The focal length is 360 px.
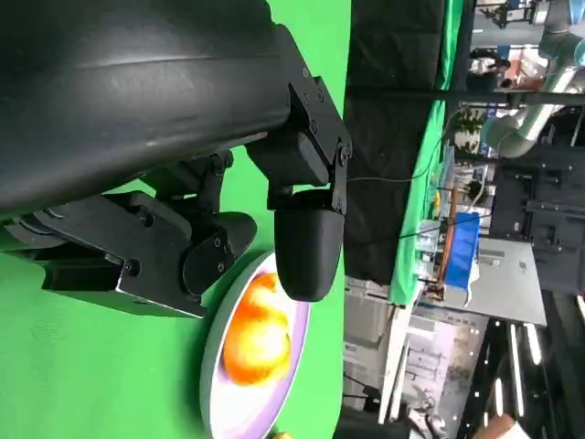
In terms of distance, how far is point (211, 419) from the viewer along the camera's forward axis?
267mm

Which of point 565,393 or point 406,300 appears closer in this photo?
point 406,300

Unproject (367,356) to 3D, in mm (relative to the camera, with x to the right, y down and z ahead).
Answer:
(287, 553, 1464)

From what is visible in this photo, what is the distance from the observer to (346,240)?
1145 millimetres

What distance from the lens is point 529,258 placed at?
162.4 centimetres

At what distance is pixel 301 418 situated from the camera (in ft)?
1.846

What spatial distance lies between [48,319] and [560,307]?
7154mm

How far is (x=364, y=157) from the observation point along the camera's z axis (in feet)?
3.053

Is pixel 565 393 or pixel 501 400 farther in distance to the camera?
pixel 501 400

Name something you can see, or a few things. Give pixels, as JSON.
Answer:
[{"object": "plate", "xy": [216, 403]}]

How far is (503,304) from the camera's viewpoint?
1400 mm

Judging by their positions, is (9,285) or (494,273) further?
(494,273)

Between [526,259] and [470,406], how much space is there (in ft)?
17.642

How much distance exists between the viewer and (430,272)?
3.857 ft

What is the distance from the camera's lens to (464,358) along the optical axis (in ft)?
19.600

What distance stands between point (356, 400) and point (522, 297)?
3030 millimetres

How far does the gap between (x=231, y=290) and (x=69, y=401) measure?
0.129 m

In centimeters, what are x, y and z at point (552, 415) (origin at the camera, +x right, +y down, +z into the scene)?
(351.2, 269.2, 490.1)
